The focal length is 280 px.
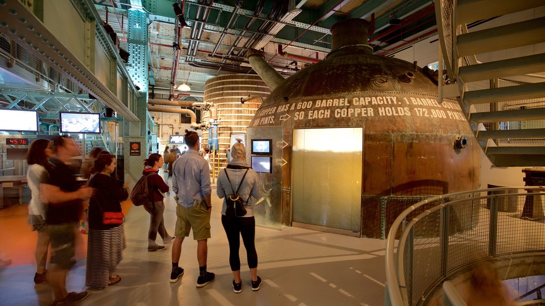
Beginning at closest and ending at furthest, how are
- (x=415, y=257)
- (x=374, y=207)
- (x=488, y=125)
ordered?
(x=415, y=257)
(x=374, y=207)
(x=488, y=125)

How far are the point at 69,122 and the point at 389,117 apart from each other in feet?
28.5

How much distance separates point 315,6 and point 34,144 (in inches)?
403

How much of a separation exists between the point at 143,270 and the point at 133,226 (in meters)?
2.63

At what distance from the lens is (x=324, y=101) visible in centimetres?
646

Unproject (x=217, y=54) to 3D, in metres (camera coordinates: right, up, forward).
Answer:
(-2.75, 4.97, 14.25)

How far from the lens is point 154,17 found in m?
9.98

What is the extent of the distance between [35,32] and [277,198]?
5.15 metres

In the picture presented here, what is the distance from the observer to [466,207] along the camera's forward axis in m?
6.35

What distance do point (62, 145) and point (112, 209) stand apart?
984 mm

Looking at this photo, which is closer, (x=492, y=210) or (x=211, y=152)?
(x=492, y=210)

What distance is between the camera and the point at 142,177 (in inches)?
191

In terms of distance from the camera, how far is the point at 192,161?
379cm

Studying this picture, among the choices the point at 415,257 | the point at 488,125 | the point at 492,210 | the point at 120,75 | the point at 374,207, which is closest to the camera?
the point at 415,257

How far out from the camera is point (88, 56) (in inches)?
160

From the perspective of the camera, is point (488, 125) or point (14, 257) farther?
point (488, 125)

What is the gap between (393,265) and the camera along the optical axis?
1746 millimetres

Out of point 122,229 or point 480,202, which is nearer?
point 122,229

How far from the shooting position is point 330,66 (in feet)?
23.9

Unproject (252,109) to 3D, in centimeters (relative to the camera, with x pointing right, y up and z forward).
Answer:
(-114, 245, 1580)

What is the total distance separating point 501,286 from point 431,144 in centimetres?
272

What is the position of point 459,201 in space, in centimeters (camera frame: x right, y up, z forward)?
(245, -63, 370)

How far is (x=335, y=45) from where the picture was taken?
8.37m
